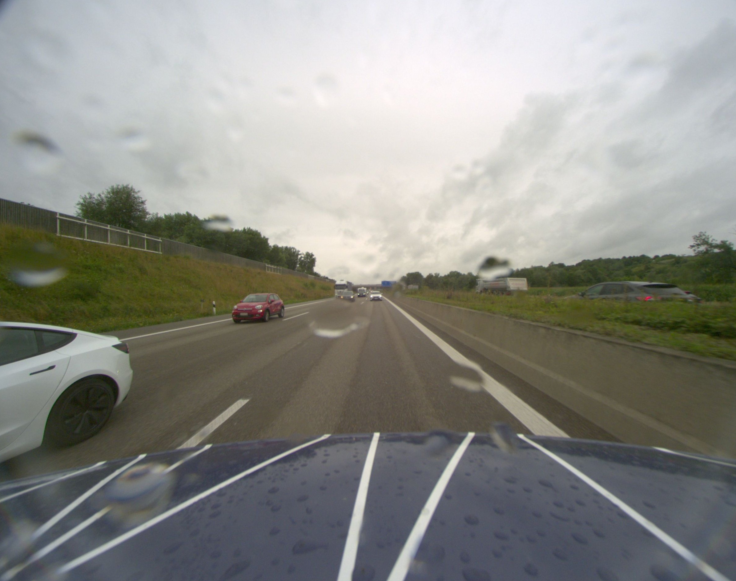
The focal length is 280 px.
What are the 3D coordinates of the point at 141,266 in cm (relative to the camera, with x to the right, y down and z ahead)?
(-2005, -212, 2572)

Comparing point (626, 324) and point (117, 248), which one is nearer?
point (626, 324)

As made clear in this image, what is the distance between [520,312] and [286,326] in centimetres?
1052

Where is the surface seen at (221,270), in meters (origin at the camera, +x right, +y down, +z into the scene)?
(-20.66, -2.86, 40.55)

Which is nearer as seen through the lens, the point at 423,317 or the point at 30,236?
the point at 423,317

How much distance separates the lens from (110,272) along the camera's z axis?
71.6 ft

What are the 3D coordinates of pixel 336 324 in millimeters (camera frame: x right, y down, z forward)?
(-1535, 1728, 14105)

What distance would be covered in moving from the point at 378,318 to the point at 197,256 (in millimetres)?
34968

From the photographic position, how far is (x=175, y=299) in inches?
979

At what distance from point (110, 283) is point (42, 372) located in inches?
952

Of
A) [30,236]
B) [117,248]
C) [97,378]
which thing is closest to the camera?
[97,378]

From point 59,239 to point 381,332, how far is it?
86.5 ft

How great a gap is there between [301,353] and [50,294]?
711 inches

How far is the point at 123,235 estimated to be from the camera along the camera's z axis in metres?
28.8

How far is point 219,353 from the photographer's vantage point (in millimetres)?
8320

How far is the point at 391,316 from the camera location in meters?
17.4

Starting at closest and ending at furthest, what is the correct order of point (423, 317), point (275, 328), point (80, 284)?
1. point (275, 328)
2. point (423, 317)
3. point (80, 284)

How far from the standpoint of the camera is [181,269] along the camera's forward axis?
31519mm

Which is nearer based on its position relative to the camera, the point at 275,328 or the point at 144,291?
the point at 275,328

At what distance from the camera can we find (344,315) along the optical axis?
1929 cm

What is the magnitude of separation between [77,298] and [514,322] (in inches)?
925

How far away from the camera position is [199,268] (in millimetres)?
35016

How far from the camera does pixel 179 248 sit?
3672 cm
